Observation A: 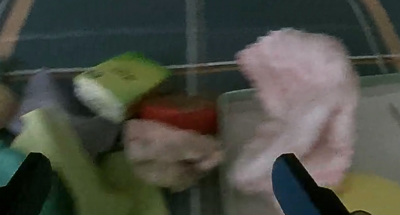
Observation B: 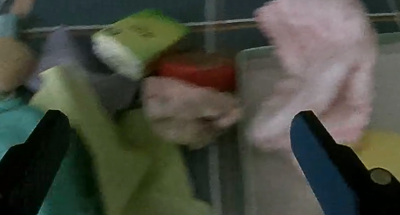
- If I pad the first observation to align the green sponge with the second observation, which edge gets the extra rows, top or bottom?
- bottom
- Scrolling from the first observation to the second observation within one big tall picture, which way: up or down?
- down
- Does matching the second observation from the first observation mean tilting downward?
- yes
